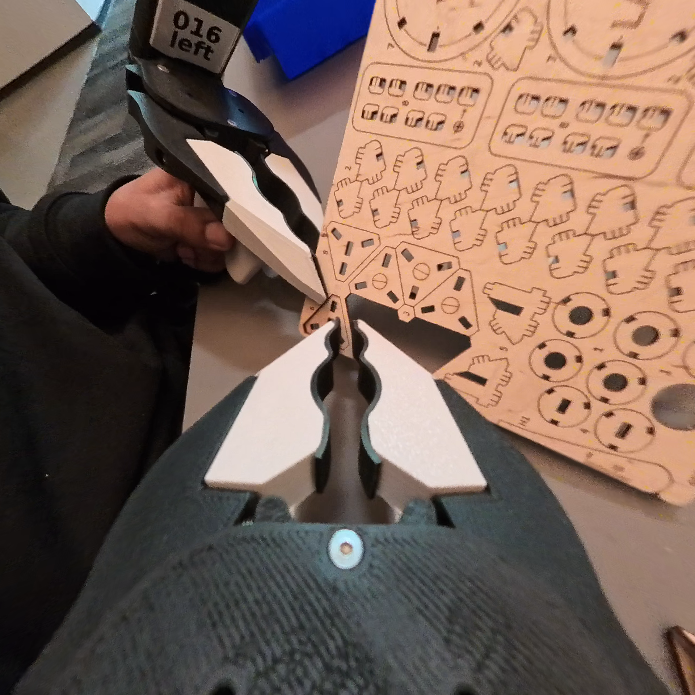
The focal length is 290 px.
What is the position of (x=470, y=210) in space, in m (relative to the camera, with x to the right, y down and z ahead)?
(0.045, -0.050, 0.106)

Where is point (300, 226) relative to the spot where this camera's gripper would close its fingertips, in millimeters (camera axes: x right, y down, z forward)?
(-27, -54, 12)

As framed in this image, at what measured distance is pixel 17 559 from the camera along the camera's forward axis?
15.6 centimetres

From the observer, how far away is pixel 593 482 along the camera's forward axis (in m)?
0.13

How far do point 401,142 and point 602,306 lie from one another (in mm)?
93

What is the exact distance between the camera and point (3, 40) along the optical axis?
2603 millimetres

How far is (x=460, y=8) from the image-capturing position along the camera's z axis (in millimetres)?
97

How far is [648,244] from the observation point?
8.6 centimetres

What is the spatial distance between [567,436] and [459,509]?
88 mm

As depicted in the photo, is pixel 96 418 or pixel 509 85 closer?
pixel 509 85

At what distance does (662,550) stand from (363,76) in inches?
8.77

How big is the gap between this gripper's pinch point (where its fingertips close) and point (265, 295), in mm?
97

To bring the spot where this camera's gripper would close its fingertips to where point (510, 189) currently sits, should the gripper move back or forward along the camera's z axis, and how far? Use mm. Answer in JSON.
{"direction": "back", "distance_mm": 54}

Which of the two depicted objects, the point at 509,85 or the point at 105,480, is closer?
the point at 509,85

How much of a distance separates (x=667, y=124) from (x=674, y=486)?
12.2cm

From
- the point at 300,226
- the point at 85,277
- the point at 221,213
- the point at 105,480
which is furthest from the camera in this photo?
the point at 85,277

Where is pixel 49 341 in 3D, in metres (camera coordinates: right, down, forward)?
(-0.206, -0.004, 0.201)

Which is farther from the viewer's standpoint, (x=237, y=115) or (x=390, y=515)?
(x=237, y=115)

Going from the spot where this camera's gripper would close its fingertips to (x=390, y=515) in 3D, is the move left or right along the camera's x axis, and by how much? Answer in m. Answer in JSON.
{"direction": "right", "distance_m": 0.022}

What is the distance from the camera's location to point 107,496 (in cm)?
18.4

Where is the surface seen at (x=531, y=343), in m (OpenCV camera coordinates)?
(0.069, -0.001, 0.110)

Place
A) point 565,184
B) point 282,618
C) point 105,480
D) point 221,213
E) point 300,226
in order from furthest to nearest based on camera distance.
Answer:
point 105,480 → point 300,226 → point 221,213 → point 565,184 → point 282,618

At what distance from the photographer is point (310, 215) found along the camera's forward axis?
0.16m

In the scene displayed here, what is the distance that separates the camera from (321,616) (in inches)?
1.68

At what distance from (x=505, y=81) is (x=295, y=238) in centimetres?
9.8

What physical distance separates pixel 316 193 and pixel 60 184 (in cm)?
292.5

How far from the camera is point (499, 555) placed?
49mm
